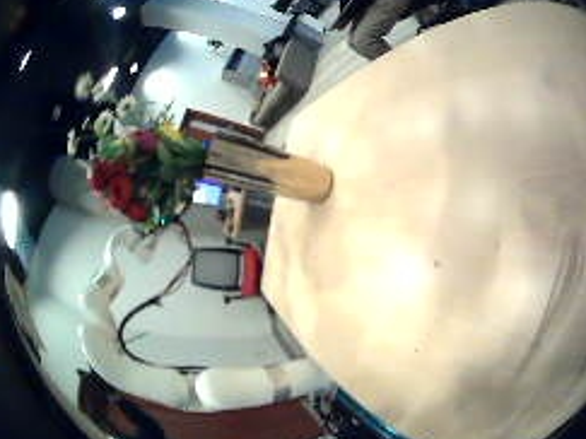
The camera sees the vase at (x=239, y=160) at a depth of 327 millimeters.
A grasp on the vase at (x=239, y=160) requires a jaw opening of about 80 millimeters.
